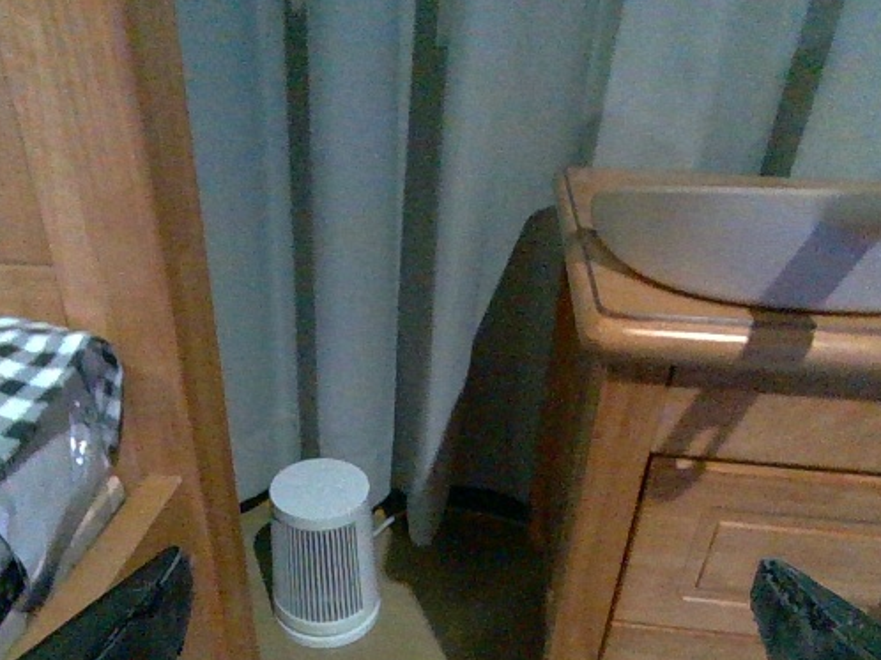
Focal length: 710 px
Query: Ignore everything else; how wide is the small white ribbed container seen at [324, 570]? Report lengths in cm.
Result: Probably around 11.1 cm.
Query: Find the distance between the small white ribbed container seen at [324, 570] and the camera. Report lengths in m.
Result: Depth: 0.775 m.
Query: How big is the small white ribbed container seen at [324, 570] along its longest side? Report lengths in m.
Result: I'd say 0.219 m.
